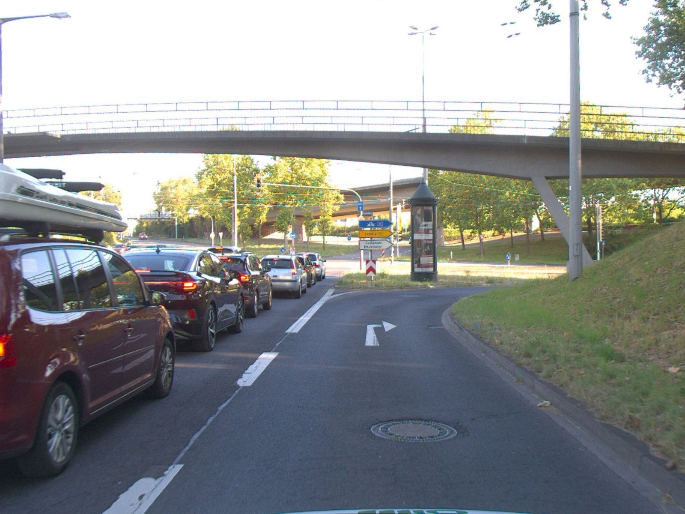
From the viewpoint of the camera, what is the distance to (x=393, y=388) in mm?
7650

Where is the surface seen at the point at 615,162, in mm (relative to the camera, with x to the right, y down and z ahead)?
(10835, -3567, 26884)

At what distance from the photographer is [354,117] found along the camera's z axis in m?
32.8

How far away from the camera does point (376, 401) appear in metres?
7.06

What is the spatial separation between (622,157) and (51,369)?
25.4m

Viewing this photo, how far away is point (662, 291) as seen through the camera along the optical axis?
41.1 ft

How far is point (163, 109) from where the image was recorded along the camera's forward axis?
31263 mm

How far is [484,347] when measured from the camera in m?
11.0

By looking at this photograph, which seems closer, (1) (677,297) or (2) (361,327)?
(1) (677,297)

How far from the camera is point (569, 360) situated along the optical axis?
8294mm

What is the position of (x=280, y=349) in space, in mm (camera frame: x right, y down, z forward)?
(-968, 1375, 10900)

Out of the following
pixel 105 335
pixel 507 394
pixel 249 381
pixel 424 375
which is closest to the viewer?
pixel 105 335

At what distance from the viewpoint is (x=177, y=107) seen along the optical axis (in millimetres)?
31246

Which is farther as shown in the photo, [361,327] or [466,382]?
[361,327]

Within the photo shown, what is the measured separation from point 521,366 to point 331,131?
21460 mm

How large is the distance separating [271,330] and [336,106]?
17.1 metres

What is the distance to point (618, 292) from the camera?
14126 millimetres

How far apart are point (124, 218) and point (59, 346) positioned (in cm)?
212

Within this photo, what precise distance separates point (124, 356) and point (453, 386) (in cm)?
363

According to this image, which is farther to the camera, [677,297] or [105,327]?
[677,297]

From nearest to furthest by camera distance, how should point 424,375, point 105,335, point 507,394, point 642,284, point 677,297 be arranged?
point 105,335 → point 507,394 → point 424,375 → point 677,297 → point 642,284

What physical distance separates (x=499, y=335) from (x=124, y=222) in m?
6.48

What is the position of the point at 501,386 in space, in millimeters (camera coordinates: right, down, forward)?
(1810, 1406, 7816)
